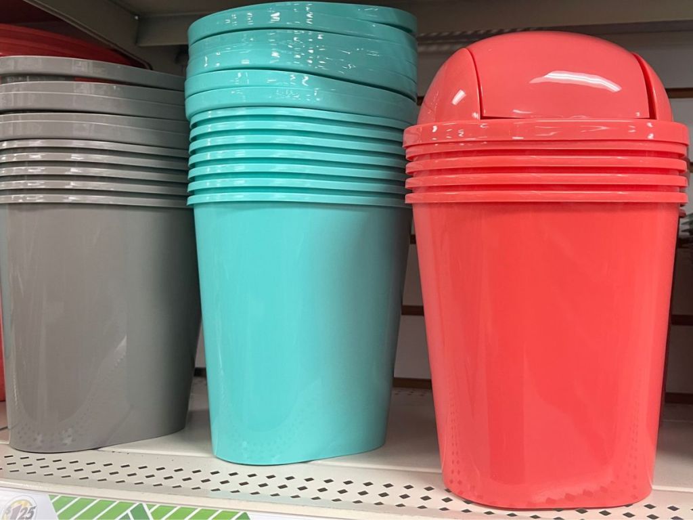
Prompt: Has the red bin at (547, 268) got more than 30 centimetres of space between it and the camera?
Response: Yep.

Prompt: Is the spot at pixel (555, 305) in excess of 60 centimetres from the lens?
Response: Yep.

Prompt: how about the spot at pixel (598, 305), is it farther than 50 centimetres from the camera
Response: Yep.

